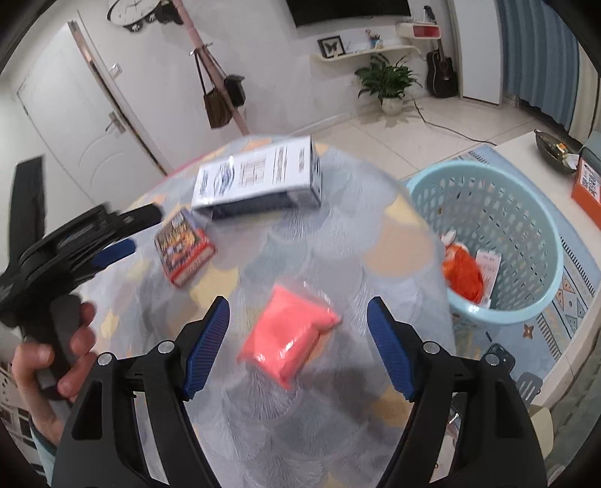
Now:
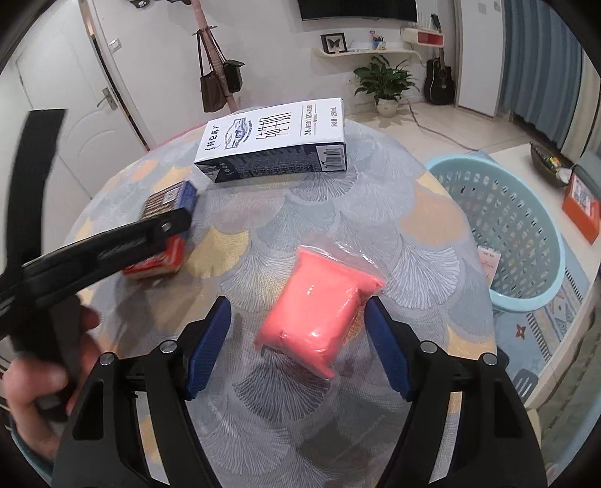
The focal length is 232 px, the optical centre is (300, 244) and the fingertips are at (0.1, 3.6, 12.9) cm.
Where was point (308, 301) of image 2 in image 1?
[277, 330]
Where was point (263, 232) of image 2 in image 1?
[249, 269]
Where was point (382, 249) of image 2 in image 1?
[344, 283]
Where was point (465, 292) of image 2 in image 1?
[420, 321]
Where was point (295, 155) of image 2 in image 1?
[272, 198]
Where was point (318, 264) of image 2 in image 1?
[287, 299]
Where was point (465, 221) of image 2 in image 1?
[432, 247]
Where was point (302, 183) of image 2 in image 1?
[282, 221]
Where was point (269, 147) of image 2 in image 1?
[248, 194]
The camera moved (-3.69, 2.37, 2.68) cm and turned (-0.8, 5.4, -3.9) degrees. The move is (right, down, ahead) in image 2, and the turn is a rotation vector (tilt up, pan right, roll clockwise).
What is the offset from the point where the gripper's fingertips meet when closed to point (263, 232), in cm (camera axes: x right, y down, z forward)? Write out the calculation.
In image 1: (249, 269)
Lens distortion: small
Corrected for the turn = (249, 269) rotated by (0.8, -5.4, 3.9) degrees = (224, 262)
Parallax in x = 224 - 263 = -39 px
Pixels from centre = 224 - 300 = -76 px
Depth = (focal length × move right - pixels from centre × move ahead) / parallax = (232 × (-3.69) - (-76) × 2.68) / (-39) = (-856.08 - (-203.68)) / (-39) = -652.4 / (-39) = 16.7 cm
Right of the camera = (x - centre x) × depth / focal length = (263 - 300) × 16.7 / 232 = -2.7 cm
Down from the camera = (y - centre y) × depth / focal length = (232 - 244) × 16.7 / 232 = -0.9 cm
From the fingertips = (right, down, depth) - fingertips = (-2.7, -0.9, 16.7) - (0.1, 3.6, 12.9) = (-2.8, -4.5, 3.8) cm
Between the fingers? no
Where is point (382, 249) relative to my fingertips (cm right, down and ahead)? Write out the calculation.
In image 1: (344, 283)
Lens distortion: small
Corrected for the turn = (344, 283) rotated by (0.8, -5.4, 3.9) degrees = (319, 281)
Parallax in x = 319 - 382 = -63 px
Pixels from centre = 319 - 300 = 19 px
Depth = (focal length × move right - pixels from centre × move ahead) / parallax = (232 × (-3.69) - 19 × 2.68) / (-63) = (-856.08 - 50.92) / (-63) = -907 / (-63) = 14.4 cm
Right of the camera ≈ 5.3 cm
Down from the camera ≈ 0.4 cm
From the fingertips = (right, down, depth) - fingertips = (5.3, 0.4, 14.4) - (0.1, 3.6, 12.9) = (5.2, -3.2, 1.5) cm
Between the fingers? no
